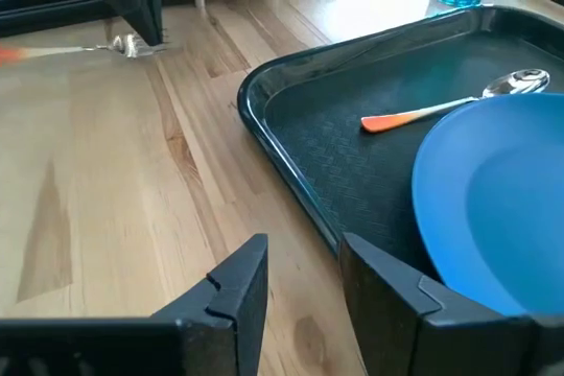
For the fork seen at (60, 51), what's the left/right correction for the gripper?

10.3 inches left

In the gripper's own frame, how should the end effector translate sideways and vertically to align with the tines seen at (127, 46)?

7.2 inches left, 2.9 inches up

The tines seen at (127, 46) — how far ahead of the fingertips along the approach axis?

12.9 inches

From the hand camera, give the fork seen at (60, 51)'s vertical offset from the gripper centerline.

2.7 inches up

